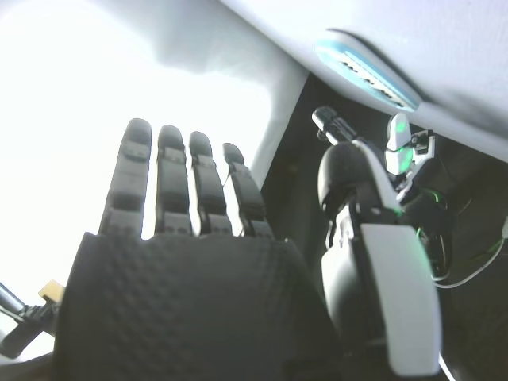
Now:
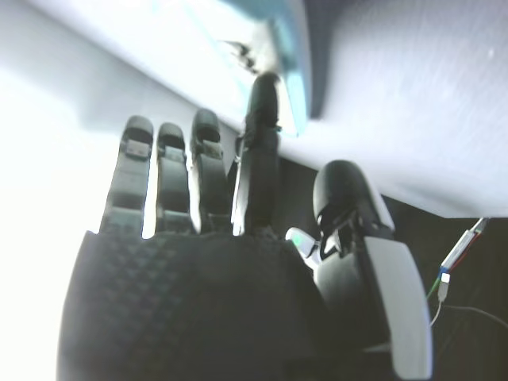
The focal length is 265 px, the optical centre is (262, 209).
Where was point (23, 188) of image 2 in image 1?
[111, 119]
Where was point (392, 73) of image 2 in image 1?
out of view
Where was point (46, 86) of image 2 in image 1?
[127, 20]
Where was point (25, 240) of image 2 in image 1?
[113, 166]
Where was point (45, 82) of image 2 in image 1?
[127, 16]
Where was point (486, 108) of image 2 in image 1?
out of view
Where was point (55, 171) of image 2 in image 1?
[136, 105]
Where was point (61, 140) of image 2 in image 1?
[141, 75]
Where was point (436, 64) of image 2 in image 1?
out of view
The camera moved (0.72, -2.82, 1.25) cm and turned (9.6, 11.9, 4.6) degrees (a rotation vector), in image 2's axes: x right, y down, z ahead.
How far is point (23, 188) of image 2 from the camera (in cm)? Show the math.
Match in image 1: (111, 119)
Lens distortion: too large to triangulate
Estimated depth ~ 41.3 cm
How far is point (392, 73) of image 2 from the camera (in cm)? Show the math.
Match in image 1: out of view, so can't triangulate
Estimated depth ~ 13.6 cm
